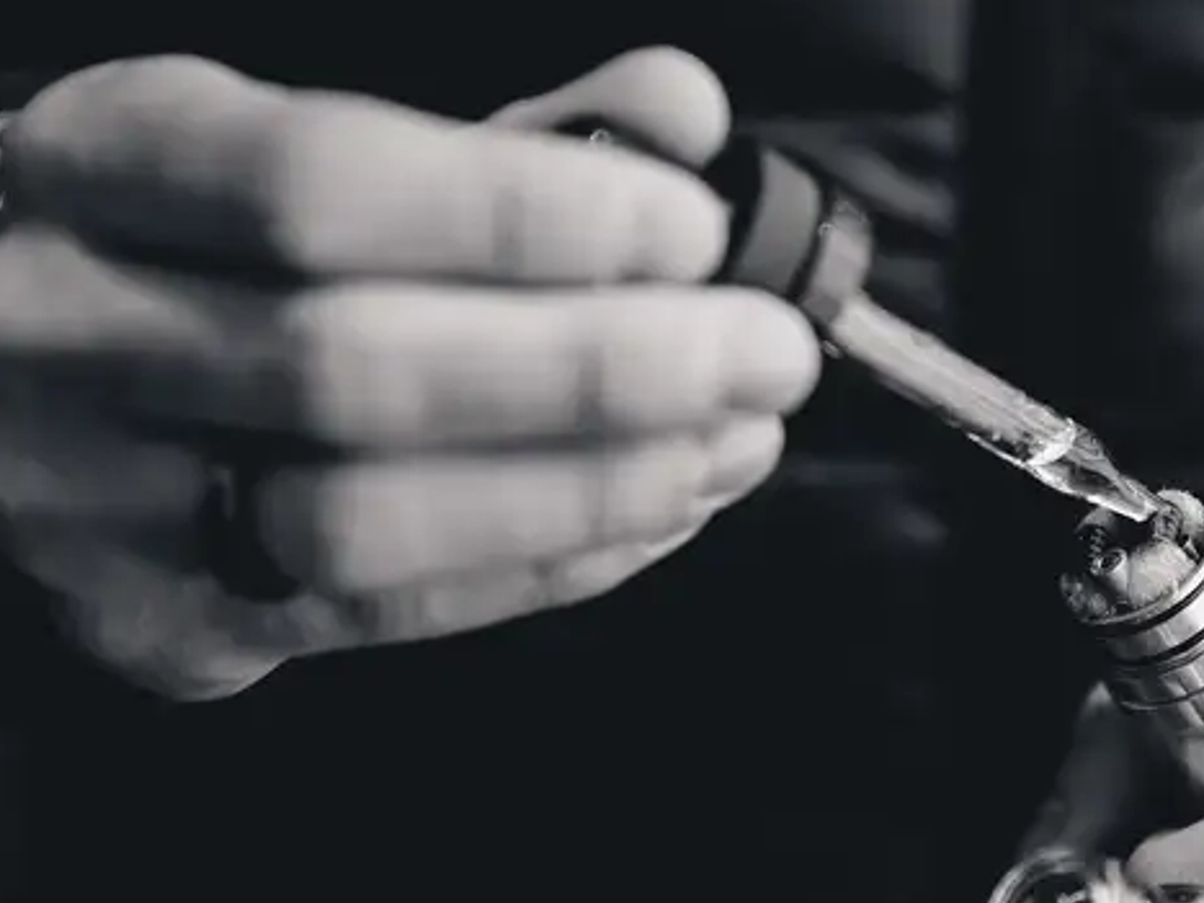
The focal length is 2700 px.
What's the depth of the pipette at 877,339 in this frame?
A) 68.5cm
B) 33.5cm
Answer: B) 33.5cm
